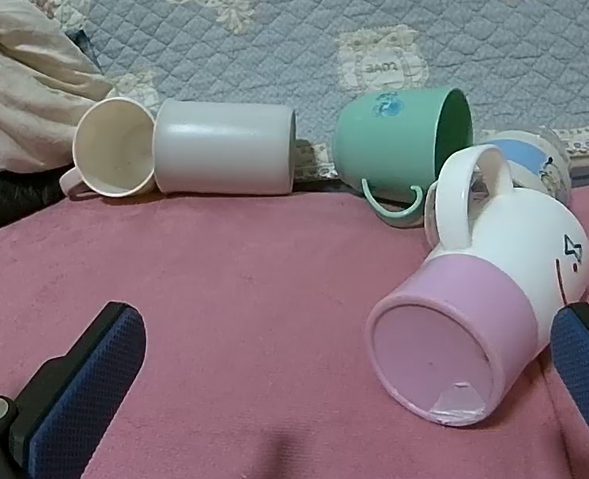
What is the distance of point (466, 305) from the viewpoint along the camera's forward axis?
6.51 inches

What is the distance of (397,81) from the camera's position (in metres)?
0.448

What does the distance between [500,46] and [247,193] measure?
0.285m

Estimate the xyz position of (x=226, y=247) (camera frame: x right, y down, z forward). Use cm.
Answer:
(-4.5, 0.6, 32.4)

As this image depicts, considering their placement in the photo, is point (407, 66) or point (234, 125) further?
point (407, 66)

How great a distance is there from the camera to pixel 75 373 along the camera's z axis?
0.088 meters

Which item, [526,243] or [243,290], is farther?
[243,290]

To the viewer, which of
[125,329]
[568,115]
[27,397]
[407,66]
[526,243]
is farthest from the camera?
[407,66]

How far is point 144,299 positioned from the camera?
27.4 cm

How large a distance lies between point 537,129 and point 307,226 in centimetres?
24.1

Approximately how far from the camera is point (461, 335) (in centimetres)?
16.4

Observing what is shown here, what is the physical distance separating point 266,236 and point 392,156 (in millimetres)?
103

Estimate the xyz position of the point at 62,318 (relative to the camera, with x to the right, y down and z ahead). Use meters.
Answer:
(-0.132, 0.048, 0.253)

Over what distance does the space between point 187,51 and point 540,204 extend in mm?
426

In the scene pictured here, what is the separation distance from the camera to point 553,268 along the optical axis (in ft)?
0.616

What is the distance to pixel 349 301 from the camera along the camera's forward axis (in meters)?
0.267

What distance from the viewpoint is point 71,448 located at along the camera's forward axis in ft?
0.263

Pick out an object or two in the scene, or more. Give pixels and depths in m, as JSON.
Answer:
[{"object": "white tumbler", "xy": [224, 150], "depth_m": 0.371}, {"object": "blue-and-white cup", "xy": [540, 165], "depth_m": 0.266}, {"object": "green mug", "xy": [397, 141], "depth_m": 0.326}, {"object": "pink blanket", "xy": [270, 422], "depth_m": 0.199}, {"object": "pink-and-white mug", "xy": [476, 310], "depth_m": 0.163}, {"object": "white mug", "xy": [112, 150], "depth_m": 0.392}]
